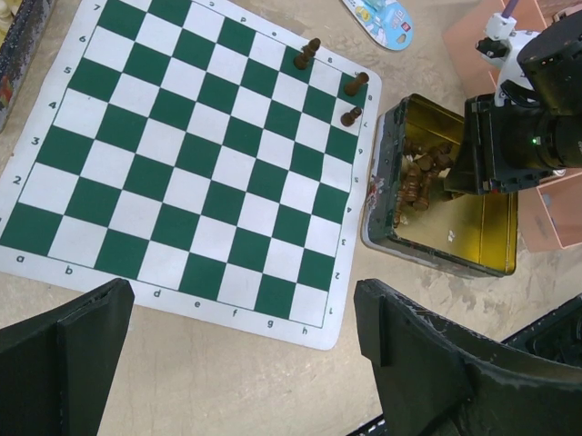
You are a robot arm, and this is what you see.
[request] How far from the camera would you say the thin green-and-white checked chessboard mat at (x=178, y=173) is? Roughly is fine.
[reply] 37 centimetres
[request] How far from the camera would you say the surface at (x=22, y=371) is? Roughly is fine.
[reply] 8 centimetres
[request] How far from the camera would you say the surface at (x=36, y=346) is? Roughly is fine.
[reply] 8 centimetres
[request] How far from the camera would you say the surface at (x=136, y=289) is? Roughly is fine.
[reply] 33 centimetres
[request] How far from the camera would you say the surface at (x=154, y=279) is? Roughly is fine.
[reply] 34 centimetres
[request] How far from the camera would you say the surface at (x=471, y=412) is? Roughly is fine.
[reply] 7 centimetres
